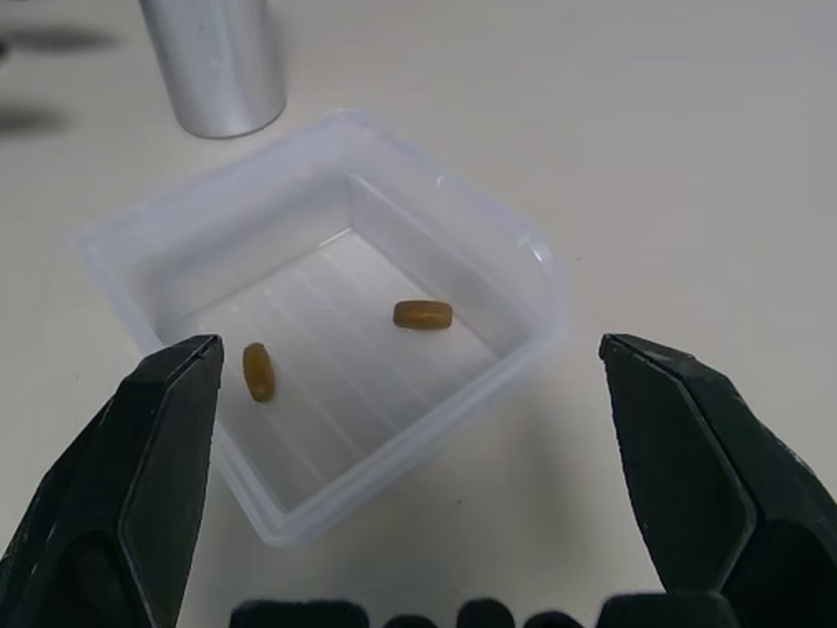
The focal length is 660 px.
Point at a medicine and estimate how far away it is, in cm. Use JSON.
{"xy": [424, 314], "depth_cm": 20.6}
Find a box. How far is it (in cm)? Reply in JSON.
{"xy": [138, 245], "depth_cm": 20.3}
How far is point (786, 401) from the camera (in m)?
0.178
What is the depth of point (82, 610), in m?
0.072
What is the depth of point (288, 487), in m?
0.176
